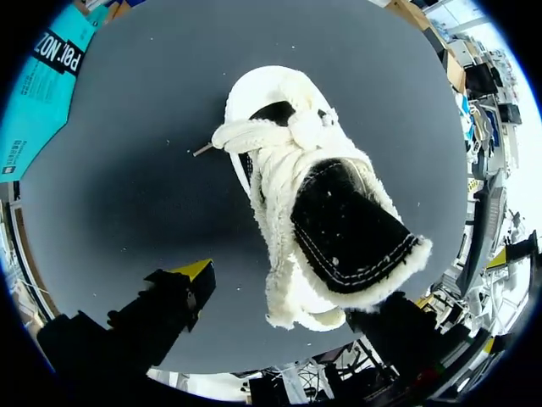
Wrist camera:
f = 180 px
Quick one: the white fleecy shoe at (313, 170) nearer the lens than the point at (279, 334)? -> yep
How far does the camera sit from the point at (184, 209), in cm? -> 15.7
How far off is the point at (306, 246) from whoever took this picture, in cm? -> 7.5
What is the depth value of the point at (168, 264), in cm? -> 16.0
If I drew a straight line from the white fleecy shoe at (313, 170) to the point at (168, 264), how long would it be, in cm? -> 17.3
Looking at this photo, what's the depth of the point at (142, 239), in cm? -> 15.1
